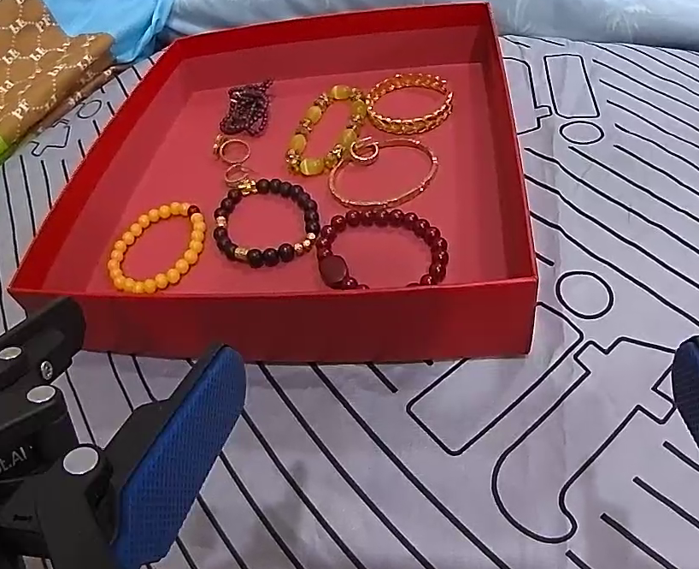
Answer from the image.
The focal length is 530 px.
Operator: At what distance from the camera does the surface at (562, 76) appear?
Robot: 314 millimetres
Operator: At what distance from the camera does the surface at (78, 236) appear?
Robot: 273 millimetres
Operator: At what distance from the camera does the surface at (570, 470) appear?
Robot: 172 millimetres
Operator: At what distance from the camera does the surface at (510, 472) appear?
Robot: 178 millimetres
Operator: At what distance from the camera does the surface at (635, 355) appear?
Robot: 191 millimetres
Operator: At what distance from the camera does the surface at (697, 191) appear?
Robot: 232 millimetres
